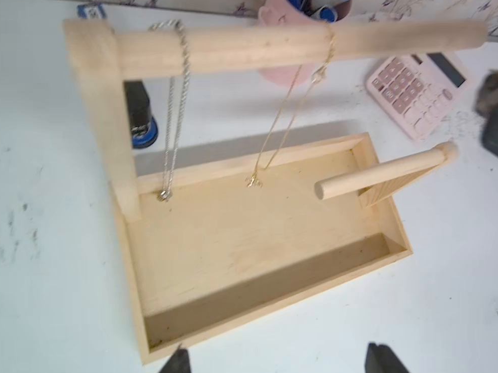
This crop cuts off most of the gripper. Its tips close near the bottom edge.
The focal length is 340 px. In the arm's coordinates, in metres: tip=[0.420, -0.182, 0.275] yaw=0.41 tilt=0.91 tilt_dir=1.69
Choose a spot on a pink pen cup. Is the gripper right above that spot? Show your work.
Pink pen cup: pixel (275, 15)
Where the gripper would land: (189, 333)
Gap right in the picture ≈ 0.050 m
Gap up in the picture ≈ 0.296 m
Picture right, in the arm's axes = (cos(yaw), sin(yaw)) = (cos(0.41), sin(0.41)) = (0.917, 0.399)
Picture up, in the arm's axes = (-sin(yaw), cos(yaw)) = (-0.399, 0.917)
Move = gap right × picture right + gap up × picture up = 0.050 × (0.917, 0.399) + 0.296 × (-0.399, 0.917) = (-0.072, 0.291) m
Goal = tip + move = (0.420, -0.182) + (-0.072, 0.291) = (0.348, 0.109) m
Length of the move = √((-0.072)² + 0.291²) = 0.300 m
Lined up (within 0.02 m)? 0.300 ≥ 0.02, so no
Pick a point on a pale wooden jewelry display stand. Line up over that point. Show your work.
Pale wooden jewelry display stand: pixel (228, 252)
Where the gripper would land: (189, 333)
Gap right in the picture ≈ 0.033 m
Gap up in the picture ≈ 0.073 m
Picture right, in the arm's axes = (cos(yaw), sin(yaw)) = (cos(0.41), sin(0.41)) = (0.917, 0.399)
Picture up, in the arm's axes = (-sin(yaw), cos(yaw)) = (-0.399, 0.917)
Move = gap right × picture right + gap up × picture up = 0.033 × (0.917, 0.399) + 0.073 × (-0.399, 0.917) = (0.001, 0.080) m
Goal = tip + move = (0.420, -0.182) + (0.001, 0.080) = (0.421, -0.102) m
Length of the move = √(0.001² + 0.080²) = 0.080 m
Lined up to begin with (within 0.02 m)? 0.080 ≥ 0.02, so no
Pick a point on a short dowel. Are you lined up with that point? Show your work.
Short dowel: pixel (349, 182)
Where the gripper would land: (189, 333)
Gap right in the picture ≈ 0.096 m
Gap up in the picture ≈ 0.103 m
Picture right, in the arm's axes = (cos(yaw), sin(yaw)) = (cos(0.41), sin(0.41)) = (0.917, 0.399)
Picture up, in the arm's axes = (-sin(yaw), cos(yaw)) = (-0.399, 0.917)
Move = gap right × picture right + gap up × picture up = 0.096 × (0.917, 0.399) + 0.103 × (-0.399, 0.917) = (0.047, 0.133) m
Goal = tip + move = (0.420, -0.182) + (0.047, 0.133) = (0.467, -0.049) m
Length of the move = √(0.047² + 0.133²) = 0.141 m
Lined up (within 0.02 m)? 0.141 ≥ 0.02, so no
